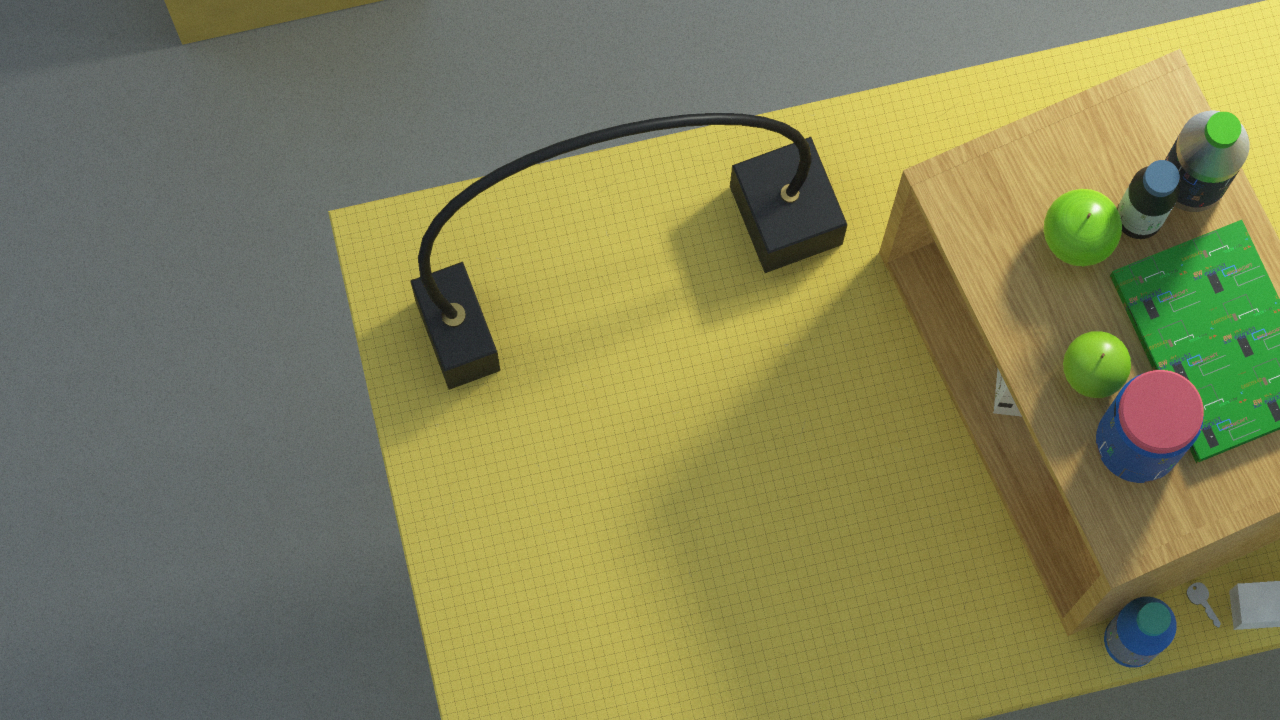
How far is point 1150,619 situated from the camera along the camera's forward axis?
289.7 centimetres

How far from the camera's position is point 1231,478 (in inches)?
109.58

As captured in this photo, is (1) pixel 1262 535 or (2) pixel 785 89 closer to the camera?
(1) pixel 1262 535

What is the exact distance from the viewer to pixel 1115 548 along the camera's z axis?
9.080 ft

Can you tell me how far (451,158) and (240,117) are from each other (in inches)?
10.62

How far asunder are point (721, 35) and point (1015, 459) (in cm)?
103.3

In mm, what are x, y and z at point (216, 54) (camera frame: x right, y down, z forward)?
(-532, -384, 3903)

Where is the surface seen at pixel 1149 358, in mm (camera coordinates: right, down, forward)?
(460, -1, 2804)

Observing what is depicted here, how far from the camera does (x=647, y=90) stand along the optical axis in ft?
12.780

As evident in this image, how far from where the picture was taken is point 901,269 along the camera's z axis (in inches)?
121.97

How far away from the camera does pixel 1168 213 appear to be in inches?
109.31

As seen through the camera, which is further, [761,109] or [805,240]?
[761,109]

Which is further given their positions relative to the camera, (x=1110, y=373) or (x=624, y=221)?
(x=624, y=221)

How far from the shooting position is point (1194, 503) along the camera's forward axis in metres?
2.778

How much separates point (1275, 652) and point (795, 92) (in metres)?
0.906

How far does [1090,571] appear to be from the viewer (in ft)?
9.929

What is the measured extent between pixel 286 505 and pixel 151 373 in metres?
0.236

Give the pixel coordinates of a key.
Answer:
[1201,599]

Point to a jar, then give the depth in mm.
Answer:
(1150,426), 2661 mm
